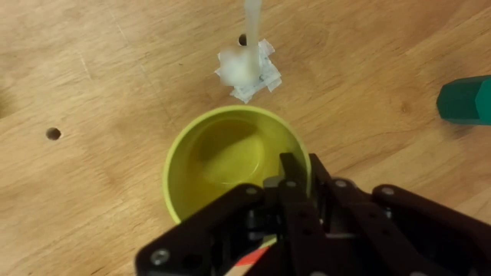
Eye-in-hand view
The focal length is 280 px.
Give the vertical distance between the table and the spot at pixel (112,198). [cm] 0.0 centimetres.
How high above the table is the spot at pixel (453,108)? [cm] 1.9 centimetres.
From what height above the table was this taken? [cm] 22.6 centimetres.
